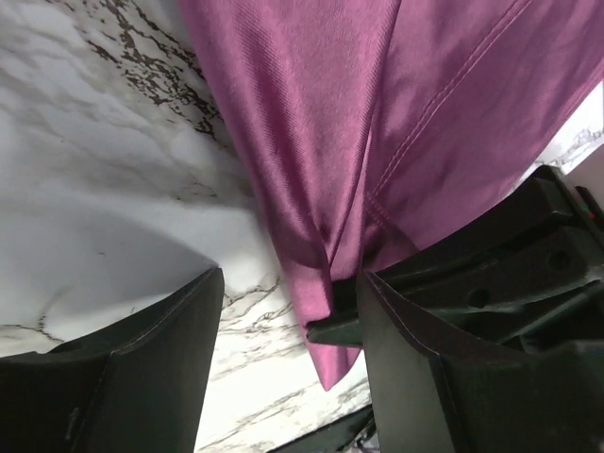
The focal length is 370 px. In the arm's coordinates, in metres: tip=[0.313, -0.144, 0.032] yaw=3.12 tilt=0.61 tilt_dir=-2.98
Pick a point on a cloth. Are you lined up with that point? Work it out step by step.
Cloth: pixel (384, 118)
Where the gripper would land if lowered vertically: (281, 269)
Error right in the image ~ 0.058 m
Error up in the image ~ 0.046 m
Image right, in the arm's axes = (cos(yaw), sin(yaw)) = (cos(3.12), sin(3.12)) = (-1.000, 0.022)
Image up, in the arm's axes = (-sin(yaw), cos(yaw)) = (-0.022, -1.000)
Move = error right * image right + error up * image up = 0.058 * (-1.000, 0.022) + 0.046 * (-0.022, -1.000) = (-0.059, -0.045) m
New position = tip + move = (0.313, -0.144) + (-0.059, -0.045) = (0.254, -0.189) m
Distance to move = sqrt((-0.059)**2 + (-0.045)**2) = 0.074 m
Lined up (within 0.02 m)? 0.074 >= 0.02, so no
